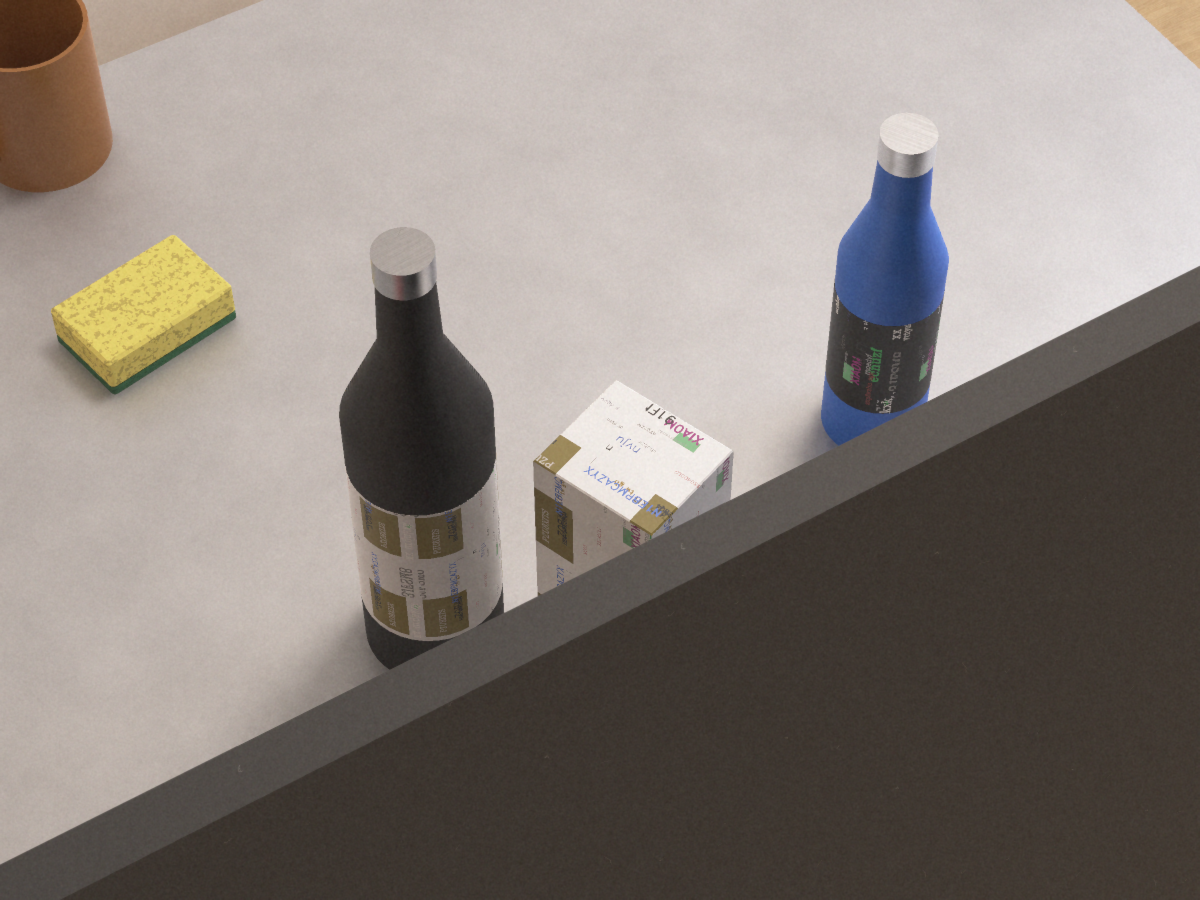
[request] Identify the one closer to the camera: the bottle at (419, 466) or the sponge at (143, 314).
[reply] the bottle
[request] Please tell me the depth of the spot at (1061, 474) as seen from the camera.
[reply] 93 cm
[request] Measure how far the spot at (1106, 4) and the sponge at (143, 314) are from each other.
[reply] 67 cm
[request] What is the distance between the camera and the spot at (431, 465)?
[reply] 127 cm
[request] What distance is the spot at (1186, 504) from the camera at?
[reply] 101 cm
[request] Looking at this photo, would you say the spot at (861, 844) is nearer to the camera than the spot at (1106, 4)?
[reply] yes
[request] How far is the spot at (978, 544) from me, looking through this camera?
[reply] 94 cm
